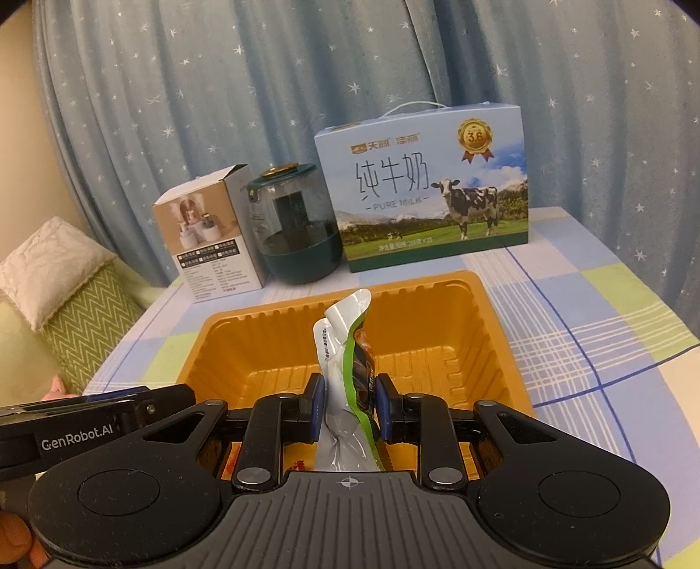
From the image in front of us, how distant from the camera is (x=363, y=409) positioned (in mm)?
120

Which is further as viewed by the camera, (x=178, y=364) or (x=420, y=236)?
(x=420, y=236)

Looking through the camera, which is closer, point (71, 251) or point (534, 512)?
point (534, 512)

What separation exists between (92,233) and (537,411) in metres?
1.611

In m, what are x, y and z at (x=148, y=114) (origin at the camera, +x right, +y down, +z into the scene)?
(-0.601, -0.566, 0.724)

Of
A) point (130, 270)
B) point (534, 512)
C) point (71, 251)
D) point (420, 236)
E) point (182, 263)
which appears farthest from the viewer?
point (130, 270)

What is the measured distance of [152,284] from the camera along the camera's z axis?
1.250m

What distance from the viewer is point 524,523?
40 millimetres

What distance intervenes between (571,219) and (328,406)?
1.828 feet

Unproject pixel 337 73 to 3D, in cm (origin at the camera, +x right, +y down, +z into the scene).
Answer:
(-2.6, -50.2, 59.0)

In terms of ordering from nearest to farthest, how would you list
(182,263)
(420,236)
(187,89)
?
(420,236), (182,263), (187,89)

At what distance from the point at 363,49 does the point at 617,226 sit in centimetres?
61.9

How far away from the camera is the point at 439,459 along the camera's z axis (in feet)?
0.208

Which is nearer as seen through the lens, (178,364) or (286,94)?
(178,364)

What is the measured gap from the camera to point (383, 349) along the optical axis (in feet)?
1.026

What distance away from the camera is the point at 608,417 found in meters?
0.194

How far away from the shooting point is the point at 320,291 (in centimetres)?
46.0

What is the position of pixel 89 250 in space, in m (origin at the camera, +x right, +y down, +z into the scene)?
(-0.942, -0.190, 0.901)

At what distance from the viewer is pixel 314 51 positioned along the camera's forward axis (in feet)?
1.793

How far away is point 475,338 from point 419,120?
274 millimetres

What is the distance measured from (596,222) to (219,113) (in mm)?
908

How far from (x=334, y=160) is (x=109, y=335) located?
1012mm

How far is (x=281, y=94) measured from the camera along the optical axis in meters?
0.603
